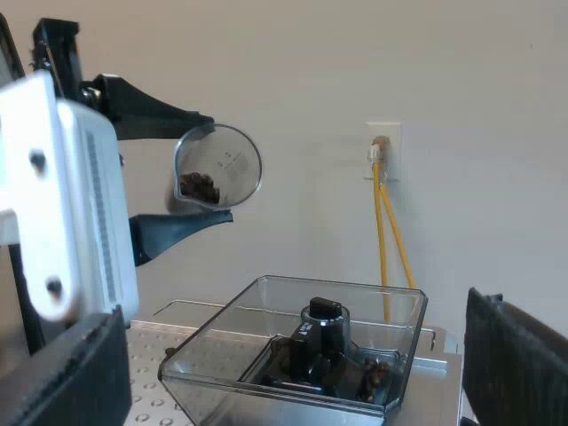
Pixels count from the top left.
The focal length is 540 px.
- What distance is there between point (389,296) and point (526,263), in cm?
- That's roughly 81.8 centimeters.
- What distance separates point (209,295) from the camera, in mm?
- It's about 1388 millimeters away.
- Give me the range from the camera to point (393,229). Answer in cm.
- Depth: 116.6 centimeters.
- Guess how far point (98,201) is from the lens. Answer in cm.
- Its depth is about 21.1 centimeters.
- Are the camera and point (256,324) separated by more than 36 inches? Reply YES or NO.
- NO
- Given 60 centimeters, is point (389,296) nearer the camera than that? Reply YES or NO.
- YES
